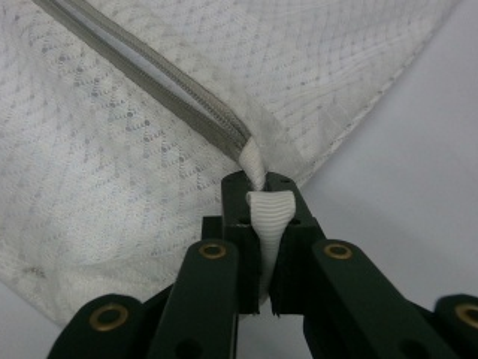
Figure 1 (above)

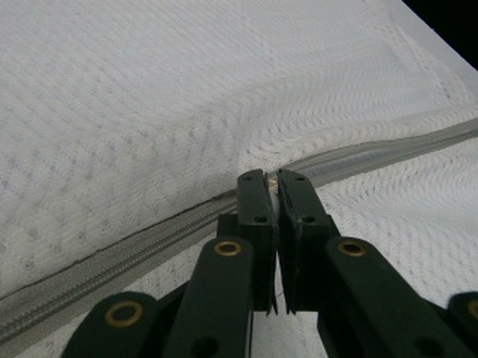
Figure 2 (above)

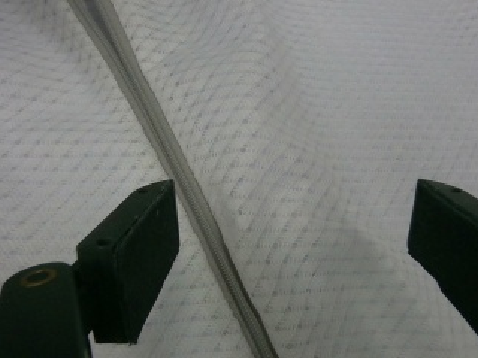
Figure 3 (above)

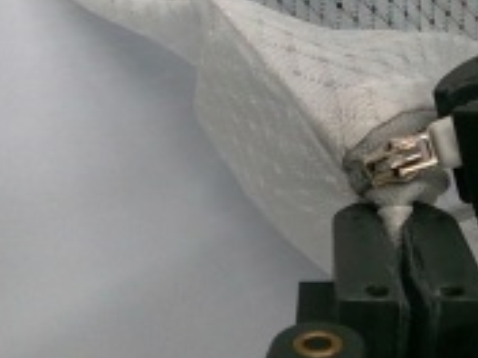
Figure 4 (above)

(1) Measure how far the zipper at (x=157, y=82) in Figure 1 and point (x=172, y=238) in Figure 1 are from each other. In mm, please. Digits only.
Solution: 54
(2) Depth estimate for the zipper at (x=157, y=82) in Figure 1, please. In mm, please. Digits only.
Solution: 112
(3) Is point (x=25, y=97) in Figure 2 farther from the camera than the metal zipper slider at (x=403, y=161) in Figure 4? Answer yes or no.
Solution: Yes.
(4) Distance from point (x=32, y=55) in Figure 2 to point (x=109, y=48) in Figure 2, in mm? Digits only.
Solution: 35
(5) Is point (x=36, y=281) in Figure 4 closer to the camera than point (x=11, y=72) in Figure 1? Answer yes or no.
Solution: No.
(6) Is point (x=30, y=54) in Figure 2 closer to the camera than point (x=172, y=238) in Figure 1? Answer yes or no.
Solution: No.
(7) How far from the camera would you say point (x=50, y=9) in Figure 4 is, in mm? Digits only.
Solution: 219
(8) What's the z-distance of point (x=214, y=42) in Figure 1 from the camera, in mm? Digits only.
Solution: 151
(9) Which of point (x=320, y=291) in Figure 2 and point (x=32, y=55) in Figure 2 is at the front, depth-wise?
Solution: point (x=320, y=291) in Figure 2
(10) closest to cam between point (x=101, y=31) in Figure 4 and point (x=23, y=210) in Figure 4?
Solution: point (x=23, y=210) in Figure 4
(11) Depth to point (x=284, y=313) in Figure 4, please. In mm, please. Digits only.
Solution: 150
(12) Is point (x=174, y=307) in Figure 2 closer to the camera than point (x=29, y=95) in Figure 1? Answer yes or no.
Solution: Yes.
